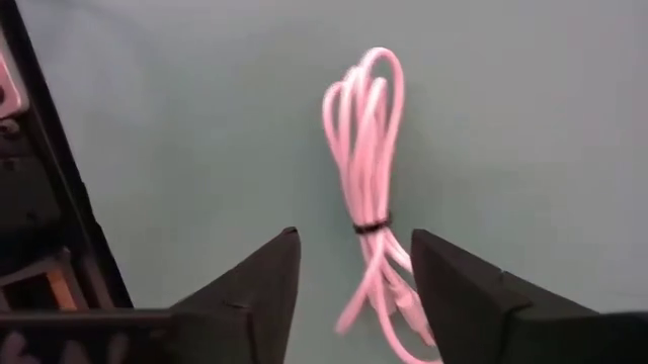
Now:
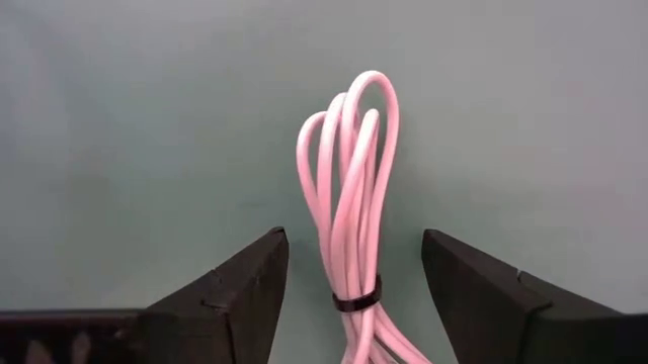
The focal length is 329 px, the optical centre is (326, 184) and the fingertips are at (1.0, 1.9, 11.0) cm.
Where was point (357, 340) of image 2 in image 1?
[371, 257]
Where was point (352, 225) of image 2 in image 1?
[367, 163]
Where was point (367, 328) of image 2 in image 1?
[379, 248]
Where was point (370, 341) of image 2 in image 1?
[381, 258]
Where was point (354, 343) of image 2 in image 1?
[369, 259]
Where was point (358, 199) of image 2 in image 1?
[372, 142]
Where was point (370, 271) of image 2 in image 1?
[382, 201]
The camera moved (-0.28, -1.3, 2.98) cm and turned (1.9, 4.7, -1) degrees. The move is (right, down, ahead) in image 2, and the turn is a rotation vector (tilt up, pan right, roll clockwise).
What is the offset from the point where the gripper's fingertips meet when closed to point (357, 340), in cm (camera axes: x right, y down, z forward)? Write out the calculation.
Match in image 1: (371, 257)
Lens distortion: small
Corrected for the turn = (371, 257) rotated by (-1.9, -4.7, 1) degrees = (343, 268)
Disparity in y = 268 - 340 = -72 px
Pixels from centre = 268 - 184 = 84 px
Depth = (focal length · move down - pixels from centre · move ahead) / disparity = (329 · (-1.3) - 84 · 2.98) / (-72) = (-427.7 - 250.32) / (-72) = -678.02 / (-72) = 9.4 cm
Right of the camera = (x - centre x) · depth / focal length = (357 - 326) · 9.4 / 329 = 0.9 cm
Down from the camera = (y - centre y) · depth / focal length = (340 - 184) · 9.4 / 329 = 4.5 cm
From the fingertips = (right, down, depth) - fingertips = (0.9, 4.5, 9.4) - (1.0, 1.9, 11.0) = (-0.1, 2.6, -1.6) cm
Is that point where the fingertips would close? no
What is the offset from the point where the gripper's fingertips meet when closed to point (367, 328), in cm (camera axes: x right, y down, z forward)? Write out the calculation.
Match in image 1: (379, 248)
Lens distortion: small
Corrected for the turn = (379, 248) rotated by (-1.9, -4.7, 1) degrees = (351, 259)
Disparity in y = 259 - 328 = -69 px
Pixels from centre = 259 - 184 = 75 px
Depth = (focal length · move down - pixels from centre · move ahead) / disparity = (329 · (-1.3) - 75 · 2.98) / (-69) = (-427.7 - 223.5) / (-69) = -651.2 / (-69) = 9.4 cm
Right of the camera = (x - centre x) · depth / focal length = (367 - 326) · 9.4 / 329 = 1.2 cm
Down from the camera = (y - centre y) · depth / focal length = (328 - 184) · 9.4 / 329 = 4.1 cm
From the fingertips = (right, down, depth) - fingertips = (1.2, 4.1, 9.4) - (1.0, 1.9, 11.0) = (0.2, 2.2, -1.6) cm
Is that point where the fingertips would close? maybe
